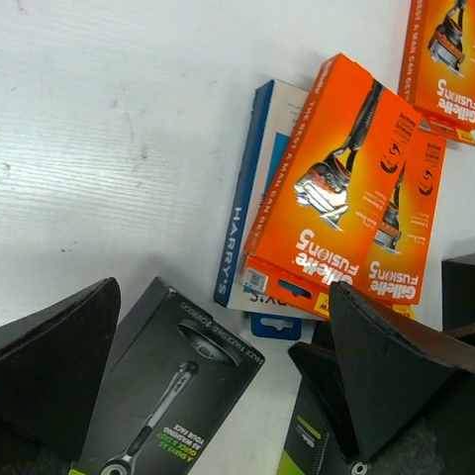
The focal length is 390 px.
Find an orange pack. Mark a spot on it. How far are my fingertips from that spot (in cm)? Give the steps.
Where the fingertips would meet: at (225, 286), depth ≈ 14.9 cm
Orange pack: at (312, 235), depth ≈ 30.5 cm
Ahead = object depth − fingertip depth = 30.5 − 14.9 = 15.6 cm
Right of the fingertips ≈ 6.3 cm
Down from the fingertips ≈ -2.2 cm
Distance = √(ahead² + right² + down²) = √(15.6² + 6.3² + (-2.2)²) = 17.0 cm
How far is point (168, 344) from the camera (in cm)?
27.0
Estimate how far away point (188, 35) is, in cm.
31.2
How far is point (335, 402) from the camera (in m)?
0.255
